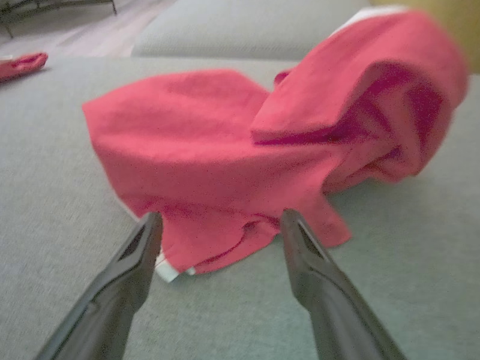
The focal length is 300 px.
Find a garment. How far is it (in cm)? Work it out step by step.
Position in the image: (223, 152)
Opposite edges: (120, 198), (465, 94)
Apparent size = √((465 - 120)² + (198 - 94)²) = 360 px
Actual size ≈ 20.0 cm
Depth = focal length × actual size / apparent size = 300 × 20.0 / 360 = 16.7 cm
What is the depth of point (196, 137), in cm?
18.4
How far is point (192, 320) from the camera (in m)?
0.176
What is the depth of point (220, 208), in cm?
19.4
